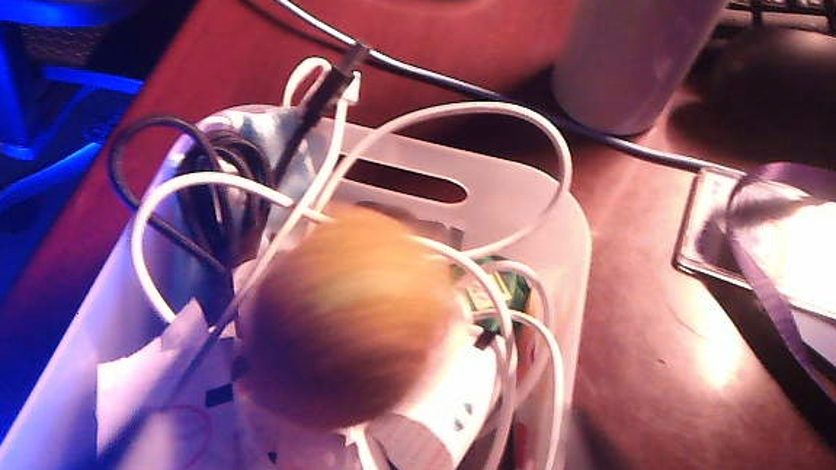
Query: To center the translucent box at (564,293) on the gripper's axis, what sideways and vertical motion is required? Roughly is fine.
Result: Move the gripper 5 cm right and 7 cm down.
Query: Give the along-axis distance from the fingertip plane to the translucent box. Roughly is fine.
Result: 10 cm in the pointing direction.
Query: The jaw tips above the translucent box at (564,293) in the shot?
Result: No.
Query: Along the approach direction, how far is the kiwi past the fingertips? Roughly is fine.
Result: Something like 7 cm.
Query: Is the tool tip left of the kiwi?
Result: No.
